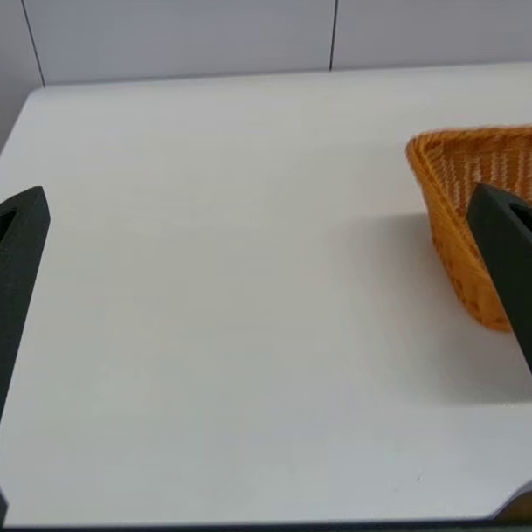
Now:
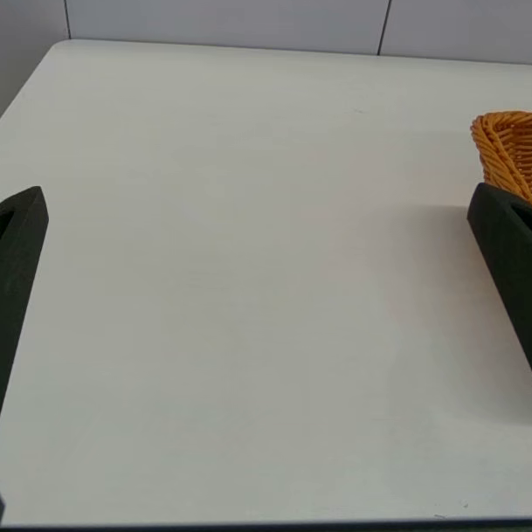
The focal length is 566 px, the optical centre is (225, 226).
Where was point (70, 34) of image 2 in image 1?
[43, 81]
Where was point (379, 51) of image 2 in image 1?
[331, 66]
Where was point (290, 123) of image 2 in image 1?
[253, 150]
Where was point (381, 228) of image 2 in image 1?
[339, 243]
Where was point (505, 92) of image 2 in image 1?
[447, 94]
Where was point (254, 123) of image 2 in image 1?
[220, 154]
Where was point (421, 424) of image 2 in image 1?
[379, 416]
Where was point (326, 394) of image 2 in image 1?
[298, 399]
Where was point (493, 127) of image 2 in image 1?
[423, 148]
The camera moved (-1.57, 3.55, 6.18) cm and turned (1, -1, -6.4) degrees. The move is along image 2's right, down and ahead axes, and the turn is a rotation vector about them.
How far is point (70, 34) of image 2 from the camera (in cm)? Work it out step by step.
In image 1: (43, 81)
Lens distortion: small
With the camera's turn undone = (43, 81) rotated by (-1, 1, 6.4) degrees = (71, 74)
Parallax in y = 74 - 34 = 40 px
Pixels from centre = 74 - 226 = -152 px
Depth = (focal length * move down - pixels from centre * move ahead) / parallax = (566 * 3.55 - (-152) * 6.18) / 40 = (2009.3 - (-939.36)) / 40 = 2948.66 / 40 = 73.7 cm
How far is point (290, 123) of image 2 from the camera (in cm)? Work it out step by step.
In image 1: (253, 150)
Lens distortion: small
With the camera's turn undone = (253, 150) rotated by (-1, 1, 6.4) degrees = (271, 164)
Parallax in y = 164 - 123 = 41 px
Pixels from centre = 164 - 226 = -62 px
Depth = (focal length * move down - pixels from centre * move ahead) / parallax = (566 * 3.55 - (-62) * 6.18) / 41 = (2009.3 - (-383.16)) / 41 = 2392.46 / 41 = 58.4 cm
